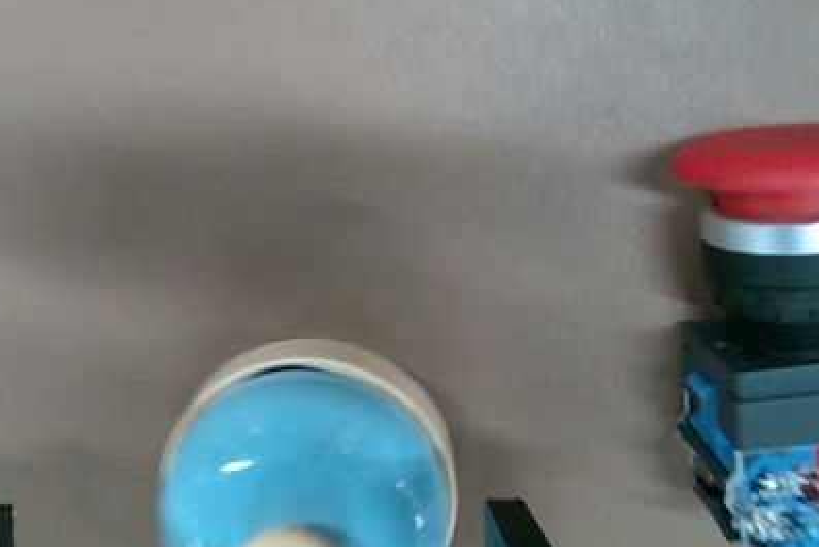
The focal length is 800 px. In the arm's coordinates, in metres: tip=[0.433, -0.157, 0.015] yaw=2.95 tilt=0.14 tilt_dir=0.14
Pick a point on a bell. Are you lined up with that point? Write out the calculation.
Bell: at (310, 523)
Where the gripper would land: (248, 517)
Offset right in the image ≈ 0.014 m
Offset up in the image ≈ 0.010 m
Image right, in the arm's axes = (cos(yaw), sin(yaw)) = (cos(2.95), sin(2.95)) = (-0.982, 0.190)
Image up, in the arm's axes = (-sin(yaw), cos(yaw)) = (-0.190, -0.982)
Move = offset right * image right + offset up * image up = 0.014 * (-0.982, 0.190) + 0.010 * (-0.190, -0.982) = (-0.016, -0.007) m
Goal = tip + move = (0.433, -0.157) + (-0.016, -0.007) = (0.417, -0.164) m
Length of the move = sqrt((-0.016)^2 + (-0.007)^2) = 0.017 m
Lined up (within 0.02 m)? 0.017 < 0.02, so yes
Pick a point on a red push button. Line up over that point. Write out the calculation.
Red push button: at (809, 329)
Where the gripper would land: (248, 517)
Offset right in the image ≈ 0.101 m
Offset up in the image ≈ 0.045 m
Image right, in the arm's axes = (cos(yaw), sin(yaw)) = (cos(2.95), sin(2.95)) = (-0.982, 0.190)
Image up, in the arm's axes = (-sin(yaw), cos(yaw)) = (-0.190, -0.982)
Move = offset right * image right + offset up * image up = 0.101 * (-0.982, 0.190) + 0.045 * (-0.190, -0.982) = (-0.108, -0.025) m
Goal = tip + move = (0.433, -0.157) + (-0.108, -0.025) = (0.325, -0.182) m
Length of the move = sqrt((-0.108)^2 + (-0.025)^2) = 0.111 m
Already lined up (within 0.02 m)? 0.111 >= 0.02, so no
